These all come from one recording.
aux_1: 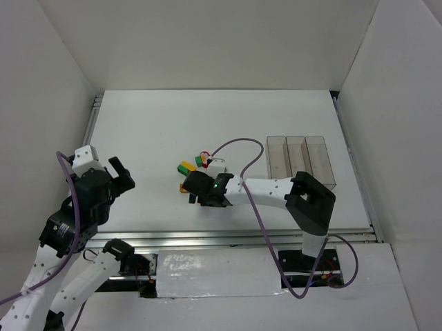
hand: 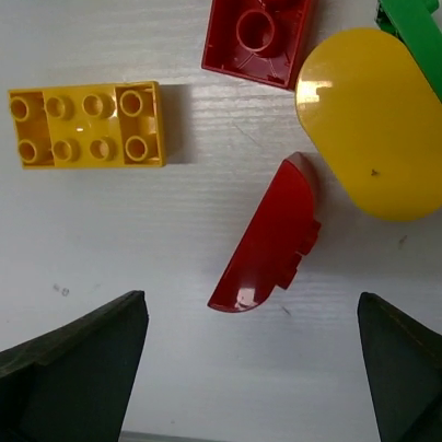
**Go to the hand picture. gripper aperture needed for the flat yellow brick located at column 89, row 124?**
3.1 centimetres

